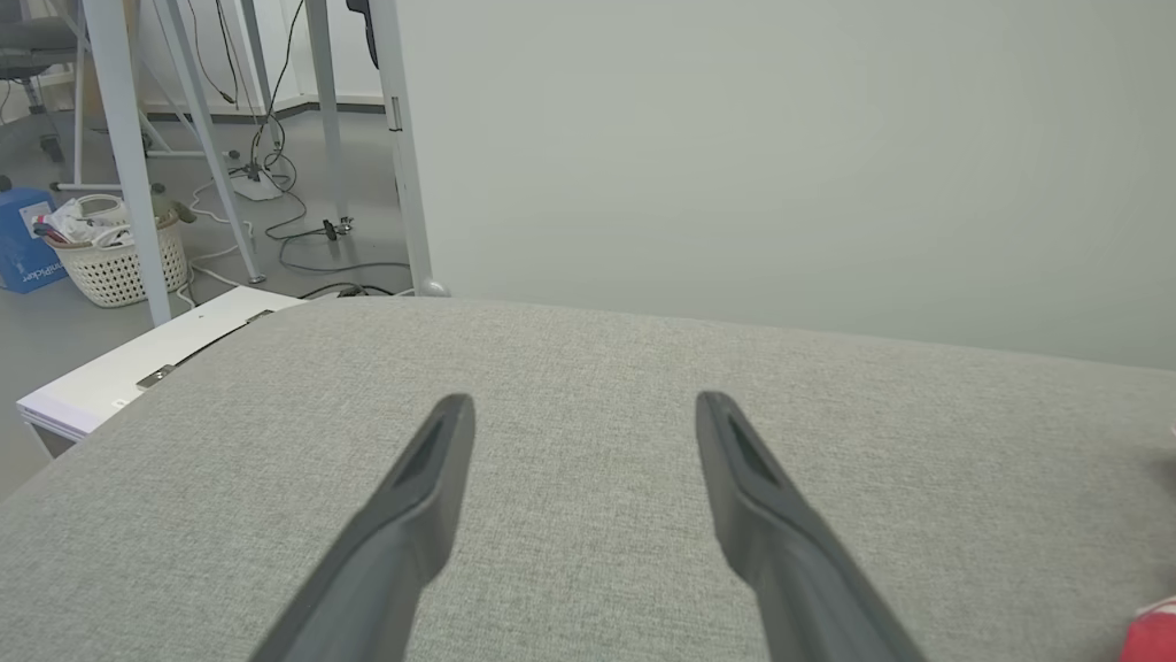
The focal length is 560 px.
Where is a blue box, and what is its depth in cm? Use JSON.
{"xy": [9, 237], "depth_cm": 116.0}
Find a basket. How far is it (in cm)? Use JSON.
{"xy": [115, 255], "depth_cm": 109.7}
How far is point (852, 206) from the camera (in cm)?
52.5
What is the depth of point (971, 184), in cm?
48.8
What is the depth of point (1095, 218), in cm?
47.7
